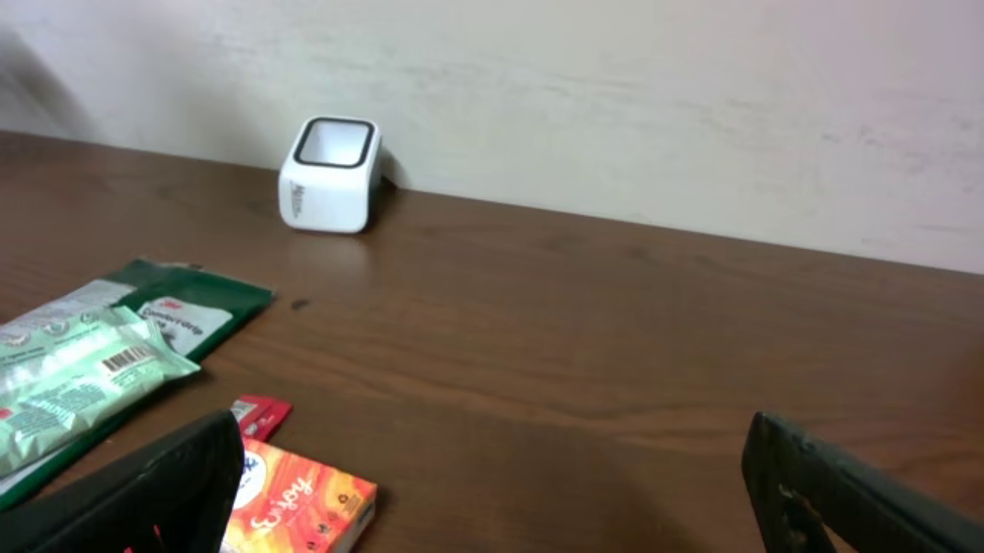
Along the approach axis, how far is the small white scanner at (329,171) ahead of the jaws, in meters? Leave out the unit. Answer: 0.407
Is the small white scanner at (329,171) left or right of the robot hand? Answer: left
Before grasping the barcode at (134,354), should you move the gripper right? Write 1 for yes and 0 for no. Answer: 0
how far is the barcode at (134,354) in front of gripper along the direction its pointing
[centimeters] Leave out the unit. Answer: 17.2
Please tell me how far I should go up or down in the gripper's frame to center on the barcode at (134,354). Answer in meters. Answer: down 0.093
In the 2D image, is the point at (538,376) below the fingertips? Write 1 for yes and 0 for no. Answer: 0
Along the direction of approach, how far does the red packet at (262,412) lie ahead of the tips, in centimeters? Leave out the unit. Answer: 16.3
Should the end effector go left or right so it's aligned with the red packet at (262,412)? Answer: left
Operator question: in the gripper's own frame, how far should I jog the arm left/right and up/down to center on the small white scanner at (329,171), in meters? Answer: left 0.155 / down 0.038
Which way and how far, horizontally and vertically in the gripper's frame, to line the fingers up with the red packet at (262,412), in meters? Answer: left 0.136 / down 0.127
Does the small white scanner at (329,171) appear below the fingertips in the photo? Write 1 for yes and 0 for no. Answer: 0
